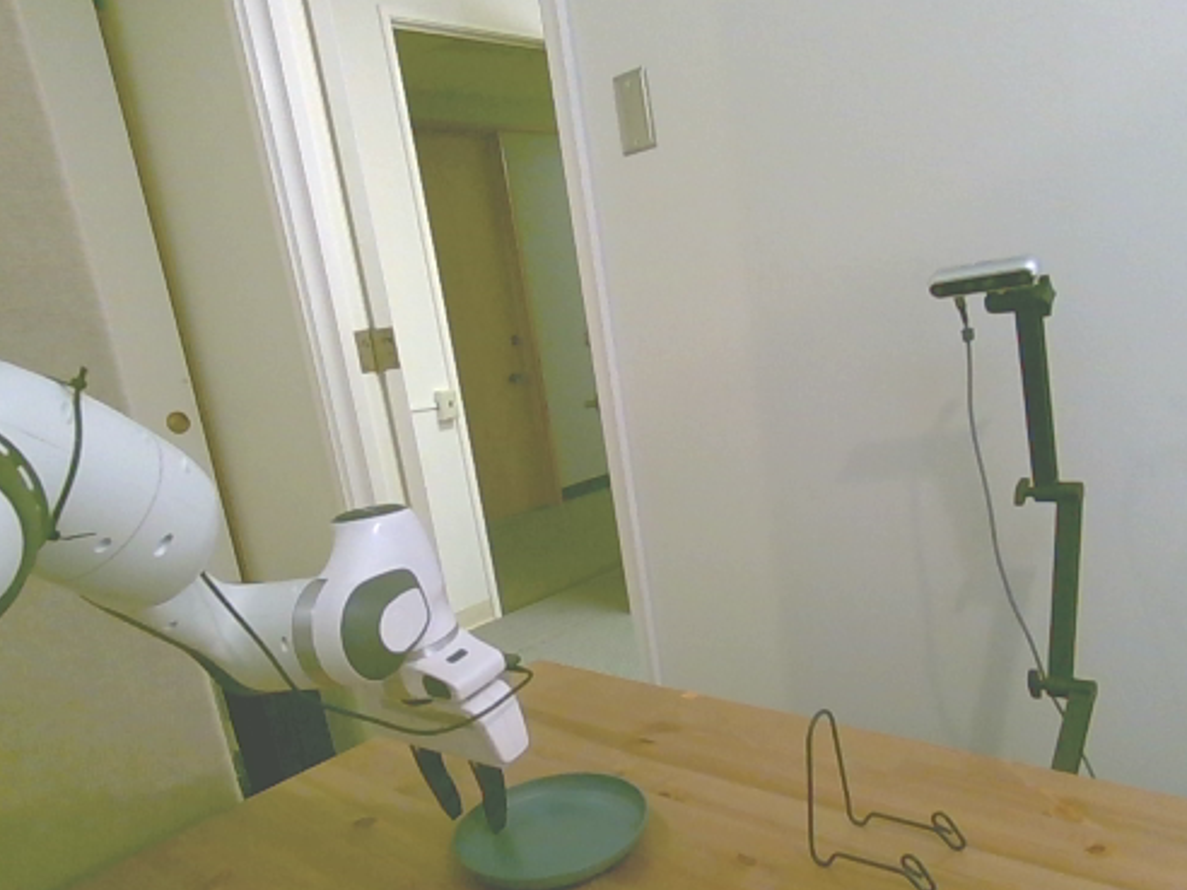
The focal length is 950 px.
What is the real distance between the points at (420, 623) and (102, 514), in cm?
31.1
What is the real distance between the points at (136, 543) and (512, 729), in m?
0.40
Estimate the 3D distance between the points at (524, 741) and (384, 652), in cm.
17.9
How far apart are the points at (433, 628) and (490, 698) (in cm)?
8.3
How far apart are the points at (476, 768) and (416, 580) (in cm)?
21.4
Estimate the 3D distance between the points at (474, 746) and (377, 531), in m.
0.22
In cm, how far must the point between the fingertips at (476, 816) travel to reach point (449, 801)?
3.6
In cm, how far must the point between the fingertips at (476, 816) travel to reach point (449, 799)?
3.7
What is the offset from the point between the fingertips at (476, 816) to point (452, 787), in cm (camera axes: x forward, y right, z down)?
1.6, -2.9, -2.6
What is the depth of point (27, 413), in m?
0.50
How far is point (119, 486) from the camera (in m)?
0.55
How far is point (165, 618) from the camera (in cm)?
71.5
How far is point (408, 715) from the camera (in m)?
0.94
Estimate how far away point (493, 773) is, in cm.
92.8
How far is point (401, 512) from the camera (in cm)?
84.7
